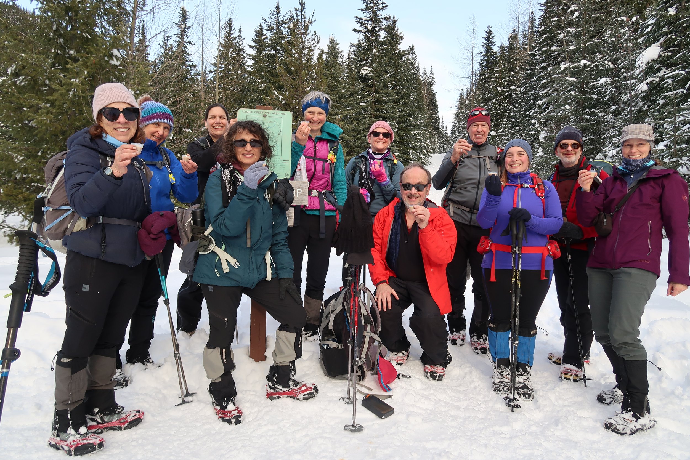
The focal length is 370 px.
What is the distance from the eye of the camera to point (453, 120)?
184 ft

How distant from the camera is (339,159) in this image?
15.5ft

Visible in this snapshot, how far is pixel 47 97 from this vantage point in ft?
29.1

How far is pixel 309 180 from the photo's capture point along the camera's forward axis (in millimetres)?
4520

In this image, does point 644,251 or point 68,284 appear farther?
point 644,251

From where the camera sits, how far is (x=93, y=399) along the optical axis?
3035mm

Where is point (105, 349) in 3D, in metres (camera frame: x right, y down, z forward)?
(-1.97, 0.98, 3.08)

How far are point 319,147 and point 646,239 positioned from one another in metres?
3.43

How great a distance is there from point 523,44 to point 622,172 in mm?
39233

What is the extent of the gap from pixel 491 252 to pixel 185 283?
3.83 meters

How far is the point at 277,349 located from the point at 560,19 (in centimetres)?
3279

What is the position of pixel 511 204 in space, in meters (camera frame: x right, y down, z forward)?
(1.74, -0.26, 3.90)

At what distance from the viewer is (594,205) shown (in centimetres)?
365

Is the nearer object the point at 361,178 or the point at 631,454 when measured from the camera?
the point at 631,454

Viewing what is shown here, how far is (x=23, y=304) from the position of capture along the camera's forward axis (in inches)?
96.3

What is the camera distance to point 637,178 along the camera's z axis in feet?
11.3

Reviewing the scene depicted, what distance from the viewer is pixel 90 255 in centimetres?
276

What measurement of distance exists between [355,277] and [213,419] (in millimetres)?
1747

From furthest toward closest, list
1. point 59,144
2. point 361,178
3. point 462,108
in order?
point 462,108
point 59,144
point 361,178

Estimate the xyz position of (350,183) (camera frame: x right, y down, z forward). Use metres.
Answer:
(0.08, -0.64, 5.19)

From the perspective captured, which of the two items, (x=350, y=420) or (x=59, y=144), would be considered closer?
(x=350, y=420)

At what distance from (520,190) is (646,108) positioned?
16007 mm

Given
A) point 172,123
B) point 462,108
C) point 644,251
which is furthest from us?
point 462,108
